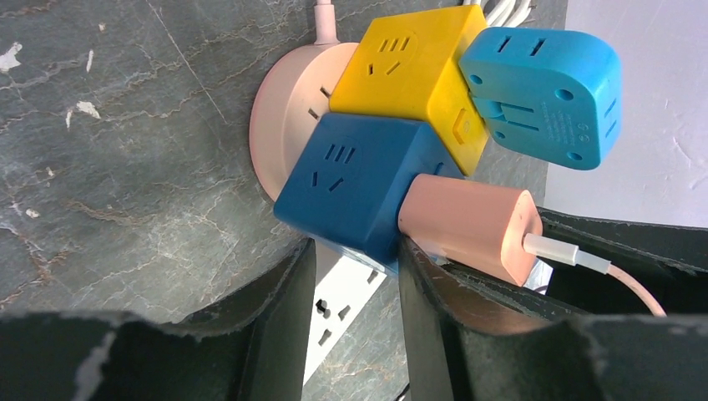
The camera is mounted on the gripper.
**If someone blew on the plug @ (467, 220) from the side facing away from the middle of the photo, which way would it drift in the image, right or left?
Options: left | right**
left

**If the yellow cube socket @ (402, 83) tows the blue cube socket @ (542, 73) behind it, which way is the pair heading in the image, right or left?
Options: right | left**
left

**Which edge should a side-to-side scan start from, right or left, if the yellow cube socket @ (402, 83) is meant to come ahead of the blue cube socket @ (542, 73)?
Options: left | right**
left

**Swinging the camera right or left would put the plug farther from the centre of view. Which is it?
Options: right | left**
left

